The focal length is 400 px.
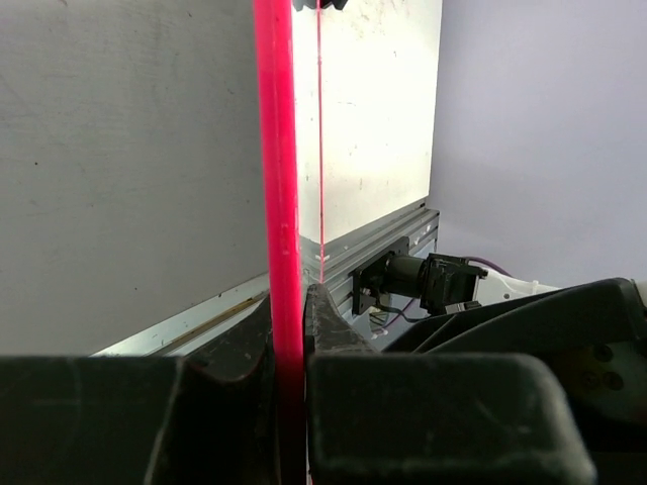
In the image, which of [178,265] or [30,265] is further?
[178,265]

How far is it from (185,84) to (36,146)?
0.338 feet

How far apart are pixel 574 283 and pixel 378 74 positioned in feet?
1.824

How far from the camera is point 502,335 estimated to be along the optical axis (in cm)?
15.0

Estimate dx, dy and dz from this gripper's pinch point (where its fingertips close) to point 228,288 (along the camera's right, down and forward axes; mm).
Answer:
(-67, 18, 181)

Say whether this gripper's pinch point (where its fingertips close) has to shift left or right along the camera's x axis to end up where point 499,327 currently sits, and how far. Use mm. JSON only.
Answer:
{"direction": "right", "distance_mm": 76}

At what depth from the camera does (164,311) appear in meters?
0.276

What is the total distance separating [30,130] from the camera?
0.622ft

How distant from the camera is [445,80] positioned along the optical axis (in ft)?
2.498

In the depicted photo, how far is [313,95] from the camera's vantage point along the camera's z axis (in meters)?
0.391

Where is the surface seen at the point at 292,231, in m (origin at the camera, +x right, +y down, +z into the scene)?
(-0.004, -0.003, 0.075)

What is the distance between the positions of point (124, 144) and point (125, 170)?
1.5 cm

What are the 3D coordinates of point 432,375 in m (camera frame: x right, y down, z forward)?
(0.009, 0.010, 0.032)

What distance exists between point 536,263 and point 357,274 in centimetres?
44.2

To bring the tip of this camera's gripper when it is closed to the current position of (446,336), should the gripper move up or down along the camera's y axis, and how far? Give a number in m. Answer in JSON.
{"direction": "down", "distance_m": 0.025}

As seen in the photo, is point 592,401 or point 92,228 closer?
point 592,401

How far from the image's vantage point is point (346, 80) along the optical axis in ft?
1.445

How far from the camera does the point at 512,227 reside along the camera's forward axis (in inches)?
30.55

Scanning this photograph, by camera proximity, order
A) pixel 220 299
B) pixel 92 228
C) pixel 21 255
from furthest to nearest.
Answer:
1. pixel 220 299
2. pixel 92 228
3. pixel 21 255

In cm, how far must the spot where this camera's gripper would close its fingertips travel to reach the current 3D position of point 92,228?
14.4

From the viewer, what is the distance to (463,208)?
0.816 meters

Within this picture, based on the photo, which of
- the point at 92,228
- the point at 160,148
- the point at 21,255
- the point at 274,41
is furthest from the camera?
the point at 160,148

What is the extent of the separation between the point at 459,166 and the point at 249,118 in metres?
0.589

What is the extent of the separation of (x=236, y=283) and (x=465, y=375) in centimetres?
31.6

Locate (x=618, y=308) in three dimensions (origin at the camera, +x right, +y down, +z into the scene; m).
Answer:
(0.100, 0.021, 0.130)

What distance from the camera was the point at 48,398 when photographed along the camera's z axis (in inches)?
1.22

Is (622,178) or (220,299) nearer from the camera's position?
(220,299)
